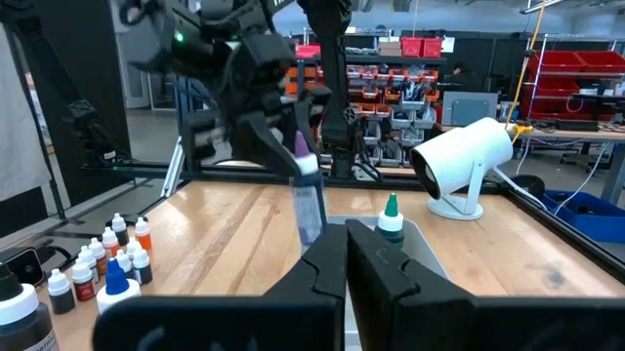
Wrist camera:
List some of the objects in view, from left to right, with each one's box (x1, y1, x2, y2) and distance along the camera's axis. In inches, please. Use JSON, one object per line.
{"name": "bottle with black cap", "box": [0, 263, 59, 351], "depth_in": 8.8}
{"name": "bottle with blue cap", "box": [97, 258, 141, 314], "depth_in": 9.0}
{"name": "gray plastic bin", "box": [328, 215, 449, 350], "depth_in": 13.9}
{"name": "bottle with green cap", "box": [374, 193, 404, 249], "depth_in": 13.8}
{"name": "white plastic bin", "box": [380, 142, 402, 168], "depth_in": 90.7}
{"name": "white plastic bin", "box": [391, 112, 412, 130], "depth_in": 87.6}
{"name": "white plastic bin", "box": [399, 128, 424, 147], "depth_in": 88.3}
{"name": "red plastic bin", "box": [400, 37, 424, 58], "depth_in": 83.7}
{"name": "white plastic bin", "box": [411, 106, 437, 130], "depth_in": 85.1}
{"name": "red plastic bin", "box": [421, 38, 442, 58], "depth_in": 83.1}
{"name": "red plastic bin", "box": [524, 74, 579, 97], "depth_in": 131.7}
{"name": "red plastic bin", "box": [528, 51, 586, 73], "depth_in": 132.0}
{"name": "blue plastic bin", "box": [543, 190, 625, 244], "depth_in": 83.5}

